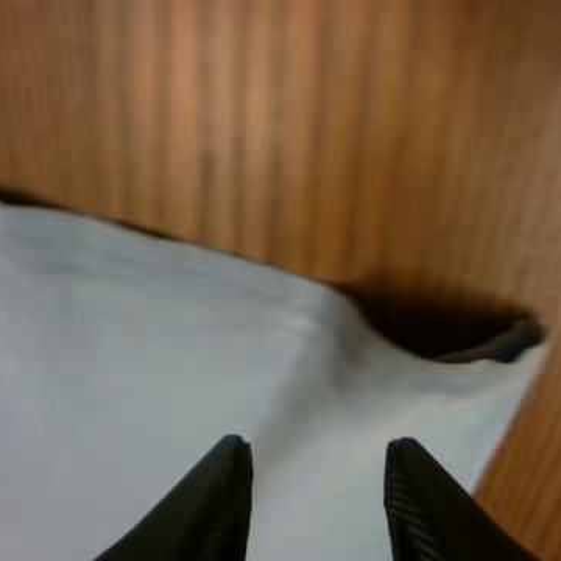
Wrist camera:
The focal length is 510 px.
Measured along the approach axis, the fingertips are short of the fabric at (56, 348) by 0.068 meters.
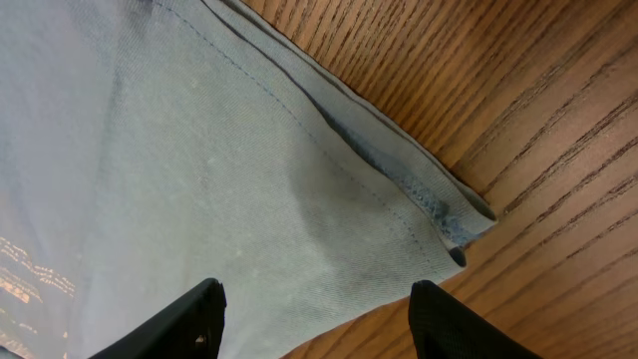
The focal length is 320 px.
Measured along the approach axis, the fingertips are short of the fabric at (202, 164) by 0.062 meters.
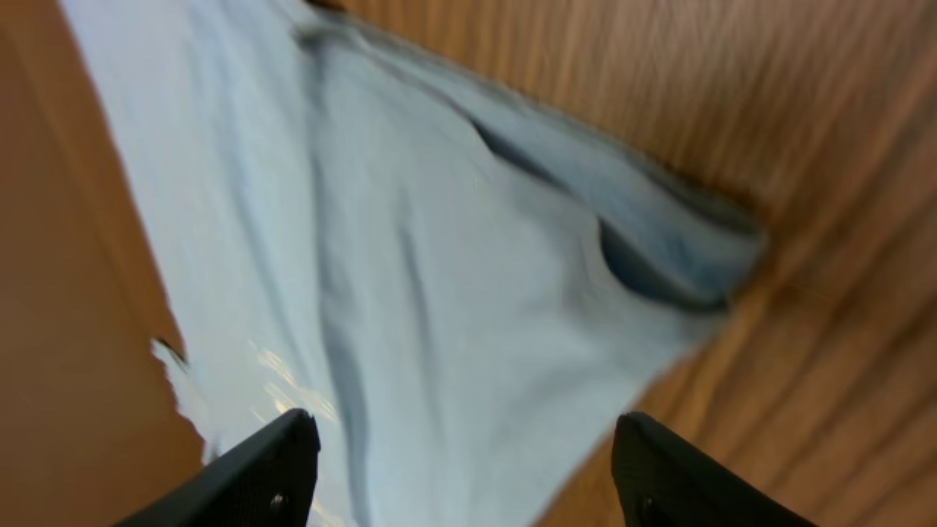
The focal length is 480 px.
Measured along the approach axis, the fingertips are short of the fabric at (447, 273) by 0.091 meters.
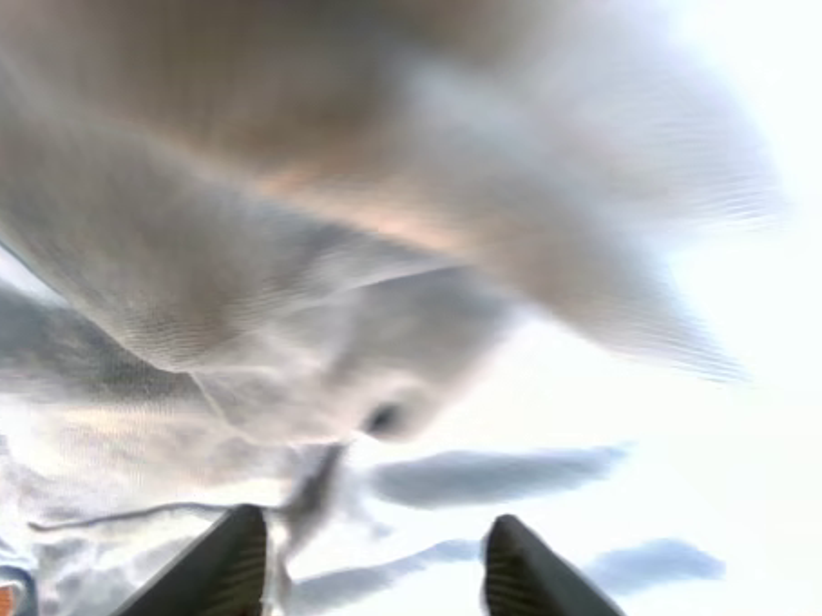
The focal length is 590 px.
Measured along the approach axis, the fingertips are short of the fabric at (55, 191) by 0.026 meters.
